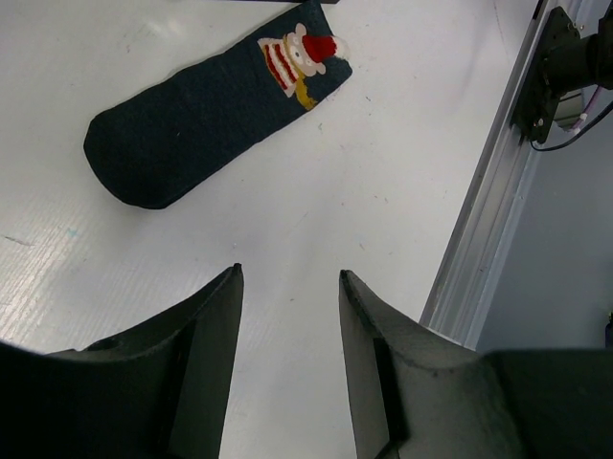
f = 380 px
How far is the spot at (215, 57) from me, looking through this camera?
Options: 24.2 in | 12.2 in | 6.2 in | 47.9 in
12.2 in
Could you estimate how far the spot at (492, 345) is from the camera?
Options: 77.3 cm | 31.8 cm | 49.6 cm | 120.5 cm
49.6 cm
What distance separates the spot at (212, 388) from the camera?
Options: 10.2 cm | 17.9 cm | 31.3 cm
10.2 cm
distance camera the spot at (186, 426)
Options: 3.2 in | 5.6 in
3.2 in
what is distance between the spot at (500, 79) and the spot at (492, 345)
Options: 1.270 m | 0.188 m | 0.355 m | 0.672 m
0.355 m
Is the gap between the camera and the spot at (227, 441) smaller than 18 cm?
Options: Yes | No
No
